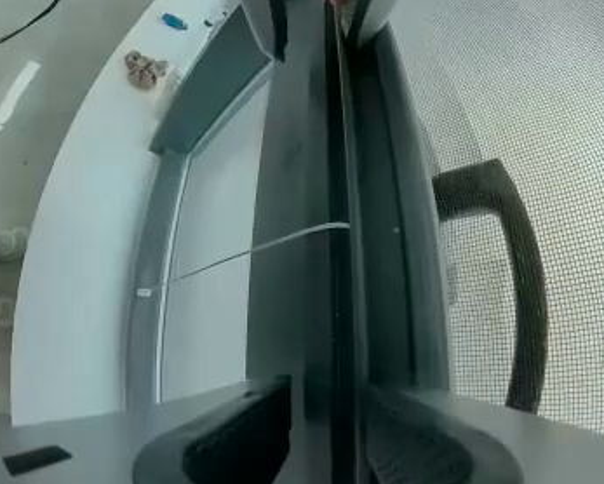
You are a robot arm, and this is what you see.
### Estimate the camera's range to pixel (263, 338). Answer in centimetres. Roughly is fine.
15 cm.

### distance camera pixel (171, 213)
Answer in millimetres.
706 mm.

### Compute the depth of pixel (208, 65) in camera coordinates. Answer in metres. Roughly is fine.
0.48 m.

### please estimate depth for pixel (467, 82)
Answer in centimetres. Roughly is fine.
17 cm.

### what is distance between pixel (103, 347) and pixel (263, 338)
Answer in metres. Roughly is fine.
0.69 m.

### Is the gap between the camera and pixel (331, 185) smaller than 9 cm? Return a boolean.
False

